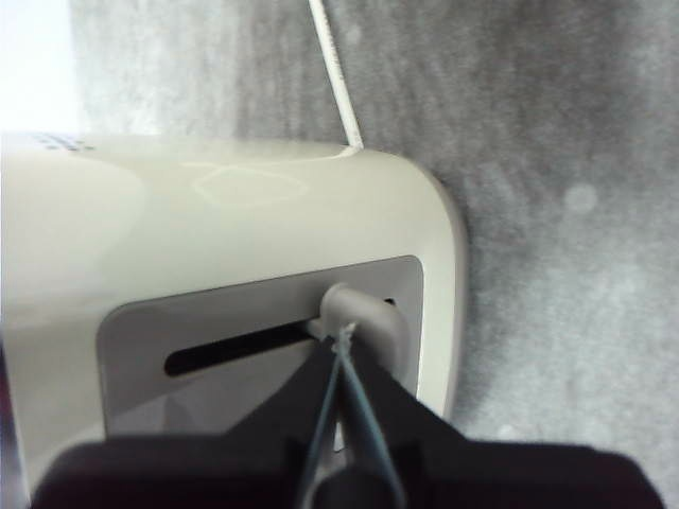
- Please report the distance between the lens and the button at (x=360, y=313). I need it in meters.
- About 0.14m.
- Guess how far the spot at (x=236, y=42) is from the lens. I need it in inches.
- About 13in.
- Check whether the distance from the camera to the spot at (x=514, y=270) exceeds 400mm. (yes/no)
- No.
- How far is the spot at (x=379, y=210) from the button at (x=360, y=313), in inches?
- About 2in.
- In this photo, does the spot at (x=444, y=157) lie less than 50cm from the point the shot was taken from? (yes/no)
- Yes.
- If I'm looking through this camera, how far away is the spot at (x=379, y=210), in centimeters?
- About 17cm.
